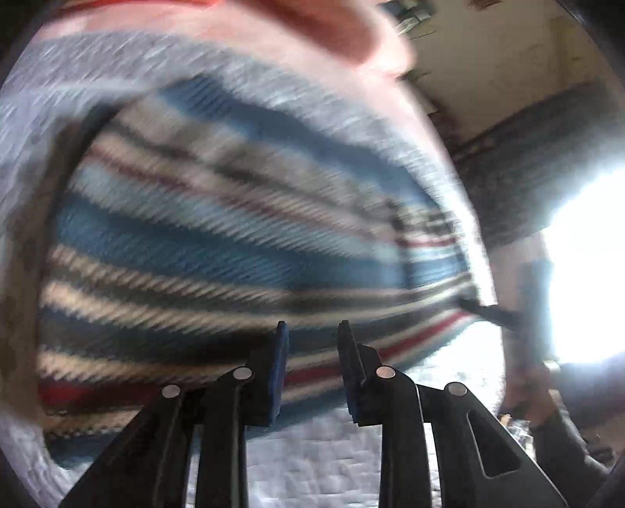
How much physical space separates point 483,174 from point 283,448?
8.753ft

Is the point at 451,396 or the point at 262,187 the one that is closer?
the point at 451,396

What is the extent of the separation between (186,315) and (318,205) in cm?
13.6

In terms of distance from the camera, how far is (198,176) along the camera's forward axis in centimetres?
13.7

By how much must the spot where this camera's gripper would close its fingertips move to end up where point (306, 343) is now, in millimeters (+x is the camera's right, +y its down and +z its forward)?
(-4, 17, 24)

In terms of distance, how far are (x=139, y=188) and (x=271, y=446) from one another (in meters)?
0.176

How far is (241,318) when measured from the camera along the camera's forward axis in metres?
0.132

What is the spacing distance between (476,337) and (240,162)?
0.533 meters

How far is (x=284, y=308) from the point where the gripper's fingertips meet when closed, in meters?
0.028

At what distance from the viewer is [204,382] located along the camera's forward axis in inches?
4.26

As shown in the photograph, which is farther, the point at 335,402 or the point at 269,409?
the point at 335,402

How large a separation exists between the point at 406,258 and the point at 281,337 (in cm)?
19.5

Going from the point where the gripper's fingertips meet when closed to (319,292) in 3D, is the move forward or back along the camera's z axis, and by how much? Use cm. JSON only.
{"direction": "forward", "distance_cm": 4.1}

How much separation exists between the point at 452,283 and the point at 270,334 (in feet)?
0.969

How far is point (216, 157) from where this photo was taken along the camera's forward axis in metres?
0.149

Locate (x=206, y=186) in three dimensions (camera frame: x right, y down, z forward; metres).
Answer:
(-0.069, -0.051, 0.139)

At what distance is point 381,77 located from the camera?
2.015 ft

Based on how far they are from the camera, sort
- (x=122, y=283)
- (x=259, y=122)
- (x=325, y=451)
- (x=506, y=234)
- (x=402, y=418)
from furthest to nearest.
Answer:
1. (x=506, y=234)
2. (x=259, y=122)
3. (x=325, y=451)
4. (x=122, y=283)
5. (x=402, y=418)

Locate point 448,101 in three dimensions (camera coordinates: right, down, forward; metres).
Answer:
(1.244, -1.501, 1.547)

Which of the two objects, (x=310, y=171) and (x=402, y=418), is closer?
(x=402, y=418)

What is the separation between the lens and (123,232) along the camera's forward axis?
0.322 feet

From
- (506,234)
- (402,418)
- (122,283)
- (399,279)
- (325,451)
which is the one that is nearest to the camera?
(402,418)

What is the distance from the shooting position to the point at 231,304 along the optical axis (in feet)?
0.429

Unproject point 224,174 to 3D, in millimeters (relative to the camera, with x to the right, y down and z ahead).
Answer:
(-61, -63, 150)

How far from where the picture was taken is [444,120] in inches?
60.67

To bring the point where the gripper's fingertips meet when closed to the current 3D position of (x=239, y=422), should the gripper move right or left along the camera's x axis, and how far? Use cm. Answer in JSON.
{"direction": "left", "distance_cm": 2.2}

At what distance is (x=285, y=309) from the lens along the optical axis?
0.152 meters
